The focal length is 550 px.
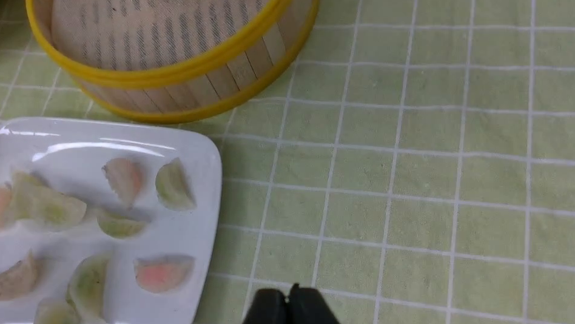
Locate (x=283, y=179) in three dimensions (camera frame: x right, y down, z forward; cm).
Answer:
(-0.3, 1.4, 44.3)

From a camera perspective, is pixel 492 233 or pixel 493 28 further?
pixel 493 28

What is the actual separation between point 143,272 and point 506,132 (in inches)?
11.63

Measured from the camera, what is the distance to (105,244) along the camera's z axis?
1.443 ft

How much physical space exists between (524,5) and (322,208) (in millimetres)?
240

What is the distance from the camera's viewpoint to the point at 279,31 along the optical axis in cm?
45.3

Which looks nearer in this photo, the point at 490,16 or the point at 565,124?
the point at 565,124

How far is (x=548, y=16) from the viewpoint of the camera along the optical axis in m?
0.461

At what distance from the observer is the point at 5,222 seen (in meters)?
0.462

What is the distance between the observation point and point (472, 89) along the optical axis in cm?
44.6

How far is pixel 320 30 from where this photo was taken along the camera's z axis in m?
0.500

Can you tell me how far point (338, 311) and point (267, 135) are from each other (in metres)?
0.158

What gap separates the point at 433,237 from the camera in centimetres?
39.9

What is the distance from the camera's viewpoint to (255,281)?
16.17 inches

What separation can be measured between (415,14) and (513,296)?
250mm

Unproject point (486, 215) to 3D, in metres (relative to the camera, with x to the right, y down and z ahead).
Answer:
(0.143, 0.039, 0.399)

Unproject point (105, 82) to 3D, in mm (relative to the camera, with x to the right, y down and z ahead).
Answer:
(-146, -63, 441)

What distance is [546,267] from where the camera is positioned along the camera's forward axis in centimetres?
37.6

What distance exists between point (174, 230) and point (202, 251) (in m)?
0.035

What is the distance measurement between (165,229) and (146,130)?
89 millimetres
